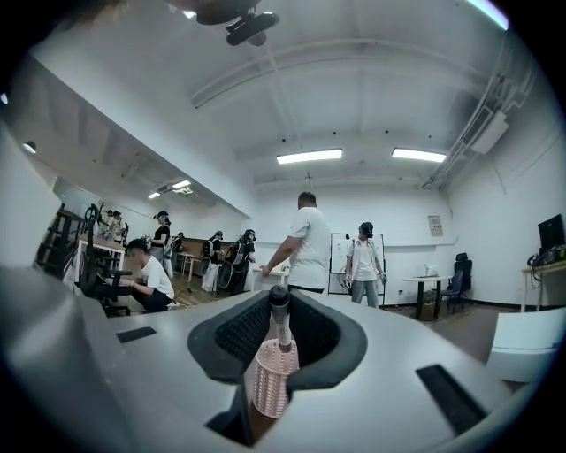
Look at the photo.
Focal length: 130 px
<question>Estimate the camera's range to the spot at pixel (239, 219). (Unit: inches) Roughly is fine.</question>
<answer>167 in.</answer>
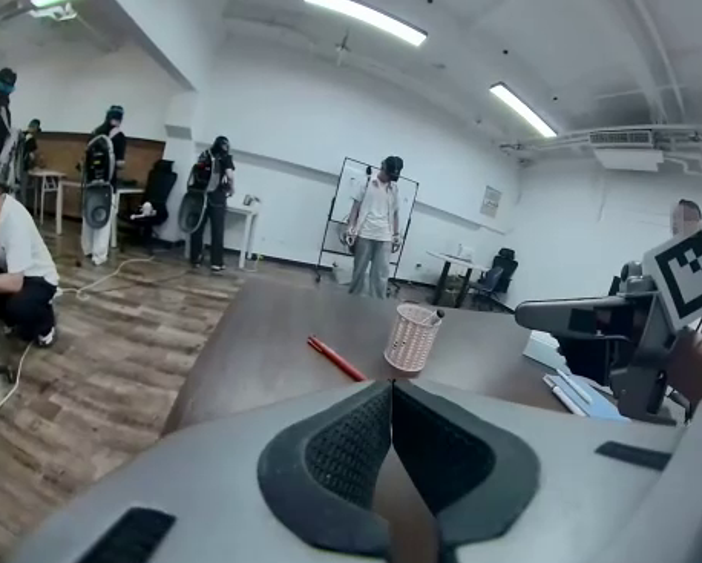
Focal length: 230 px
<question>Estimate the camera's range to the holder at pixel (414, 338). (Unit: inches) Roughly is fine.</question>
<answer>15 in.</answer>
